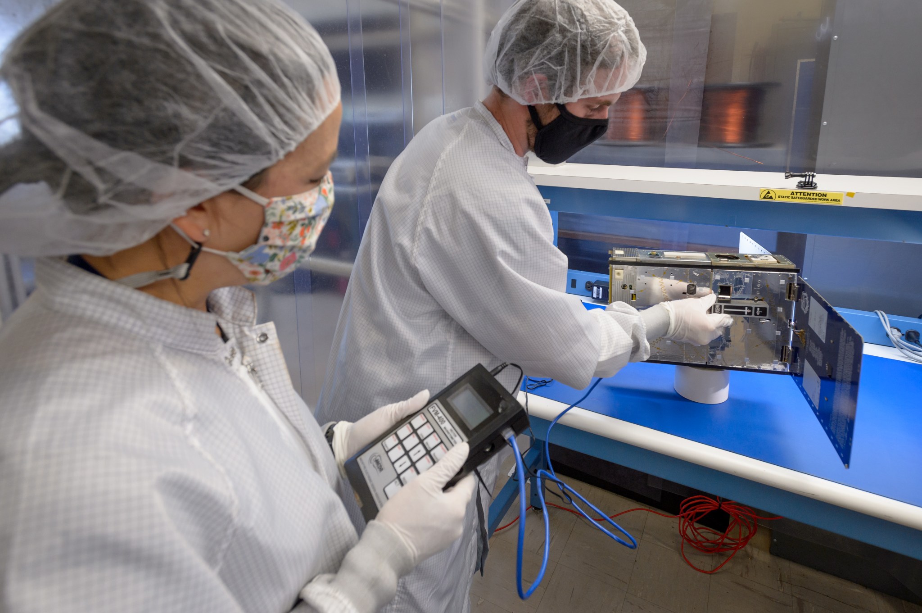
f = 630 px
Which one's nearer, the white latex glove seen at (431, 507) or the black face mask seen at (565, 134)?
The white latex glove
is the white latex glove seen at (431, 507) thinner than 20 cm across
Yes
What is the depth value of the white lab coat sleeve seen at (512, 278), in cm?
86.8 cm
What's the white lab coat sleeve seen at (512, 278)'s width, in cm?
20.7 cm
